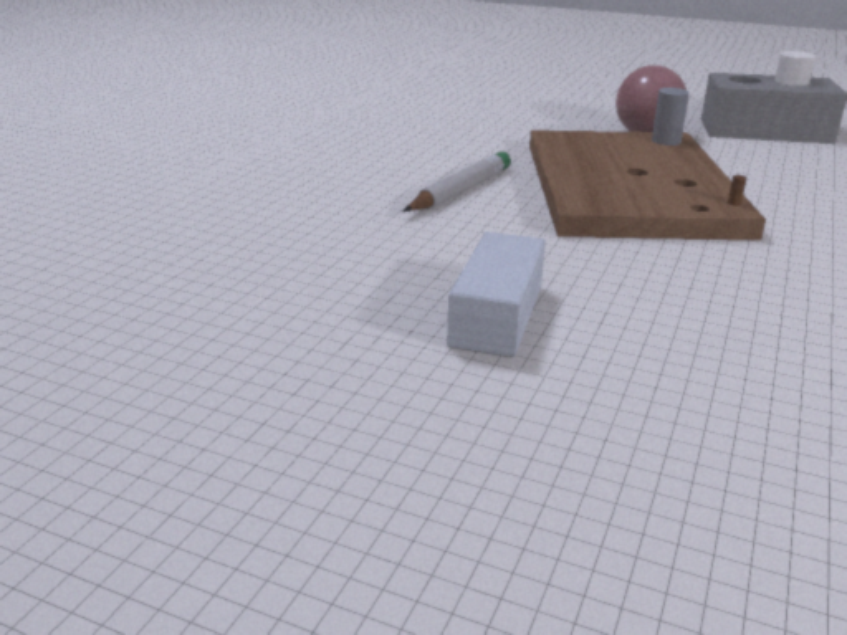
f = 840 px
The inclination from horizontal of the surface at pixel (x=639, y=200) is 0°.
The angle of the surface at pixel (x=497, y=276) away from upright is 90°.
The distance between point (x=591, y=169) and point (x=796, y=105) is 16 centimetres.
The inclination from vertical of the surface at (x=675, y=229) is 0°.
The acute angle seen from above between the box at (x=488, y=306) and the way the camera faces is 16°.
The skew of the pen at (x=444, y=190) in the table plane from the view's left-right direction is 55°.
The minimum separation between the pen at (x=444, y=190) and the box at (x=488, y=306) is 7 centimetres.
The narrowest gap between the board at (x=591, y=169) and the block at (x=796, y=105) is 4 centimetres.
